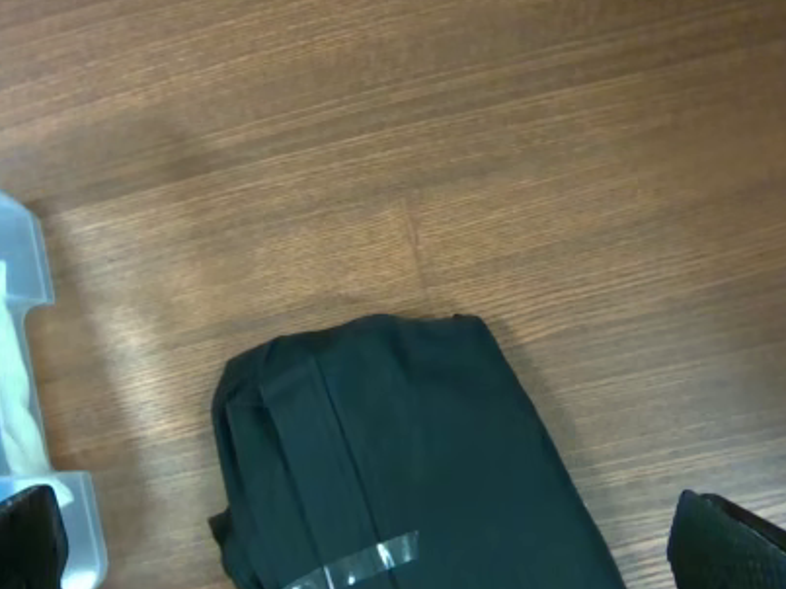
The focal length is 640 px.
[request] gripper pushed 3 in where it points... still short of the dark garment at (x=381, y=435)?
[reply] Yes
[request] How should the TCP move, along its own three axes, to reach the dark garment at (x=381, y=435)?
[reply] Left: 0.1 in, down: 4.9 in, forward: 7.2 in
